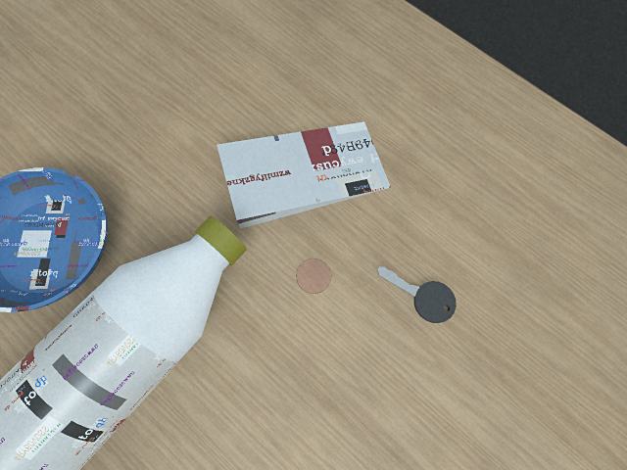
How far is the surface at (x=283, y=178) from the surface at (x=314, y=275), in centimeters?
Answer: 7.1
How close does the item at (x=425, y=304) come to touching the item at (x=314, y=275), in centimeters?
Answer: 3.1
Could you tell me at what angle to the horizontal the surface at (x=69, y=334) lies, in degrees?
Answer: 25
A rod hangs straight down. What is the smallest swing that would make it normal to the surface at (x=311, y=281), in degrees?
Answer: 0
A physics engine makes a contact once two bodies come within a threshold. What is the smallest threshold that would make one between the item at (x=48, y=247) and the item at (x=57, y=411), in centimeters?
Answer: 1.6
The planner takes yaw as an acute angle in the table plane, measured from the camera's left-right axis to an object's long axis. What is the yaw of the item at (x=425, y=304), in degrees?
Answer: 16
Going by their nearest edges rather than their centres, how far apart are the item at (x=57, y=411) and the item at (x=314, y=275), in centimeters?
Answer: 3.9
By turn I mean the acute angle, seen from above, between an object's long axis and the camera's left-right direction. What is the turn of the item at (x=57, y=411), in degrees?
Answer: 50
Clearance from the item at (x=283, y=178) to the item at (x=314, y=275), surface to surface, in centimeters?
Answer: 3.5
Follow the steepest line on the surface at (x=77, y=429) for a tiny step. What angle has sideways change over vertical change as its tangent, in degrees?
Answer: 44
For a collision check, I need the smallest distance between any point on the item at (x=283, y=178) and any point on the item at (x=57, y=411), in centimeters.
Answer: 1.2
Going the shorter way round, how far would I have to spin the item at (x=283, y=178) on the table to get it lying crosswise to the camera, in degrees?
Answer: 17
